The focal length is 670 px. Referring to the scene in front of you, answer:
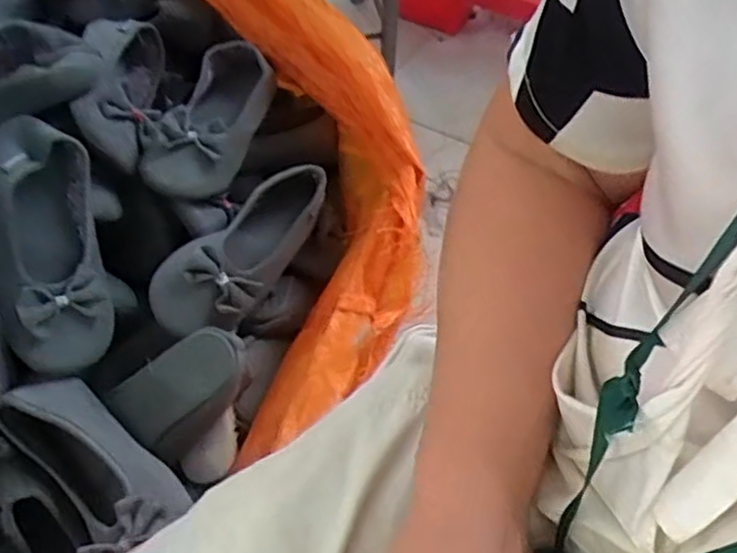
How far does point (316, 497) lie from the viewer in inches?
13.28

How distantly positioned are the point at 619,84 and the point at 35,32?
64.7cm

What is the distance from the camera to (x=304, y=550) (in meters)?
0.319

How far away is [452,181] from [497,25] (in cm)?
44.5

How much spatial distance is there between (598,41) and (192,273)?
0.467 meters

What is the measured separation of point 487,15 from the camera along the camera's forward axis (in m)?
1.322

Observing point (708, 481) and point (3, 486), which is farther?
point (3, 486)

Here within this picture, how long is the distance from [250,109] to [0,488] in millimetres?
458

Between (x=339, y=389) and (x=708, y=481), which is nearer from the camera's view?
(x=708, y=481)

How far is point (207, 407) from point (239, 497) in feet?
0.954

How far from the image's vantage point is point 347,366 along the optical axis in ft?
1.948

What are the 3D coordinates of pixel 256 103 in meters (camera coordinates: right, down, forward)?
(-0.130, -0.200, 0.778)

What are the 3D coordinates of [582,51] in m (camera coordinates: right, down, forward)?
(0.088, -0.093, 0.276)

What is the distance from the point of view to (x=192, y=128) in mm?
728

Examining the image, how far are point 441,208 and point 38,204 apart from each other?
1.934ft

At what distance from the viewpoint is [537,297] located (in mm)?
327

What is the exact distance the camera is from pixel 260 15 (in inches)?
32.55

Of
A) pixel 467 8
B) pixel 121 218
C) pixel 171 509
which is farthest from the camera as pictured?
pixel 467 8

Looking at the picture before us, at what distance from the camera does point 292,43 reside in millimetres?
830

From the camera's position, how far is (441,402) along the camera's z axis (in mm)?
306

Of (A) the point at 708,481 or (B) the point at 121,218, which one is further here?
(B) the point at 121,218

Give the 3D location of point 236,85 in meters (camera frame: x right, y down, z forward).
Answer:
(-0.163, -0.236, 0.830)

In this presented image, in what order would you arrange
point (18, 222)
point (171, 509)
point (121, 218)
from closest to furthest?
point (171, 509)
point (18, 222)
point (121, 218)
